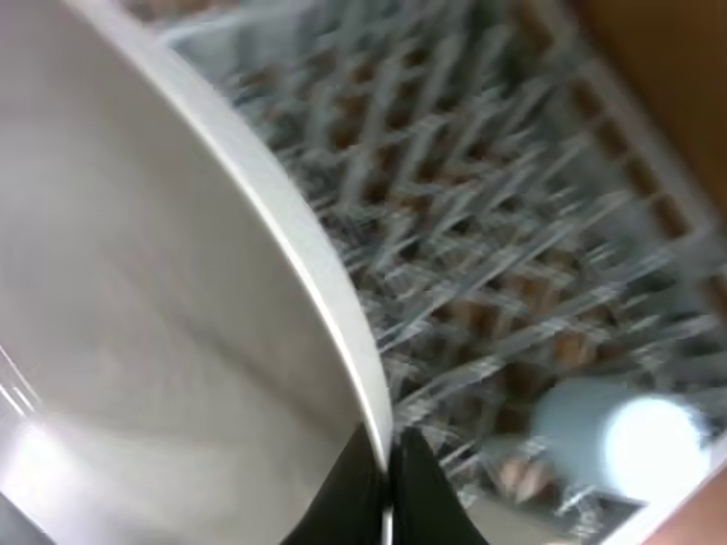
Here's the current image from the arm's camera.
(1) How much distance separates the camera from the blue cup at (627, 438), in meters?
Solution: The blue cup at (627, 438) sits 0.28 m from the camera.
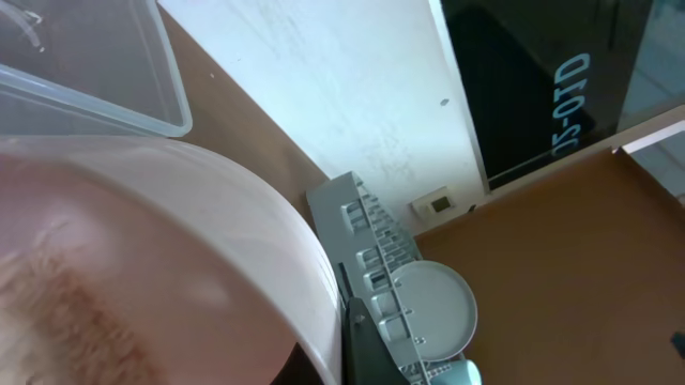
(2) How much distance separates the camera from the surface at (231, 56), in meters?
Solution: The surface at (231, 56) sits 0.59 m from the camera.
